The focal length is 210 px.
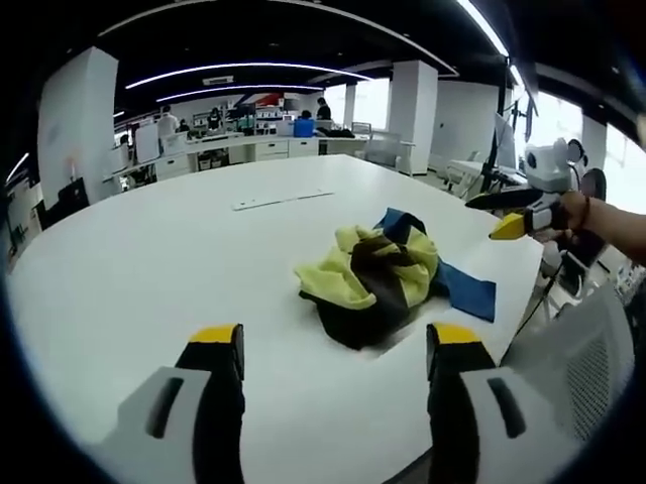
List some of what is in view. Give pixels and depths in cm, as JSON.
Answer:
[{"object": "large white worktop", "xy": [150, 262], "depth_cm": 29.9}]

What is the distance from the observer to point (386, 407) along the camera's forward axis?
5.85 inches

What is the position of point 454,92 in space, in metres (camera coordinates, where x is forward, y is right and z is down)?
(3.301, 2.702, -3.240)

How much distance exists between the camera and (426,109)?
11.117 feet

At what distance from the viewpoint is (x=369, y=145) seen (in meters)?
2.765

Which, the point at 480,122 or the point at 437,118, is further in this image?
the point at 437,118

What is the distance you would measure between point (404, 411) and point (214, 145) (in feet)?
8.809

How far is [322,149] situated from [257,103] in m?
4.081

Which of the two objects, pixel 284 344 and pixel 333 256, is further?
pixel 333 256

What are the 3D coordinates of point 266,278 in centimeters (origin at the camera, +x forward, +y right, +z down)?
(29.8, -9.6, 5.9)

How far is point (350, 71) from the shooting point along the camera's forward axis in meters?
4.354

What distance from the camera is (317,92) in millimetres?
5637

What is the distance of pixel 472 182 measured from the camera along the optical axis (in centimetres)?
190.0

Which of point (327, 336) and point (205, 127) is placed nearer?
point (327, 336)

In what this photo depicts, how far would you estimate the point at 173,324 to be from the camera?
0.674ft

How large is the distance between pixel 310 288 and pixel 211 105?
6.581 metres

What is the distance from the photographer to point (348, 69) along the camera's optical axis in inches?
166.33

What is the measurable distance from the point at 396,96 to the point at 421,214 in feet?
14.105
